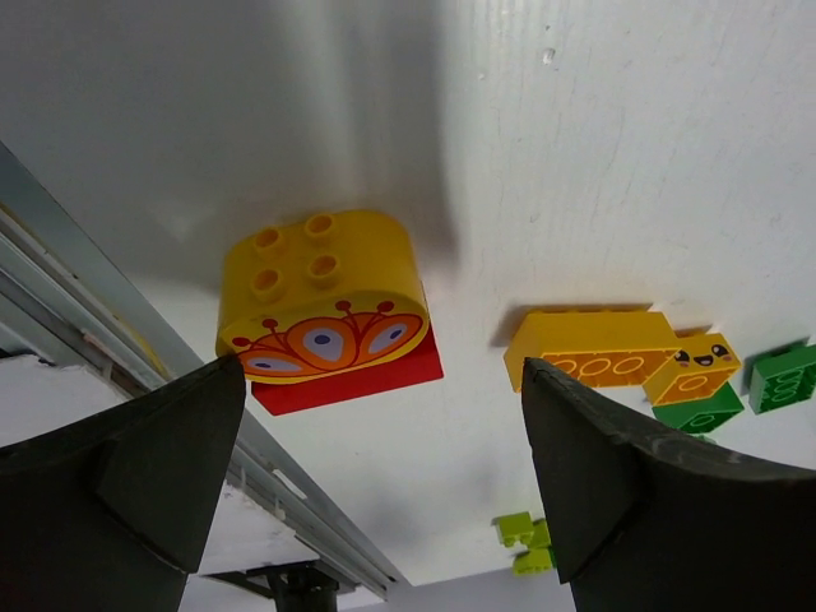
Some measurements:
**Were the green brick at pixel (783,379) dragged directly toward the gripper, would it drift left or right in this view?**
left

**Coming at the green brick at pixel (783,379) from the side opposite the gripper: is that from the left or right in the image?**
right

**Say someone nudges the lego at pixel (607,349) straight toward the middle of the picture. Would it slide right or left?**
left

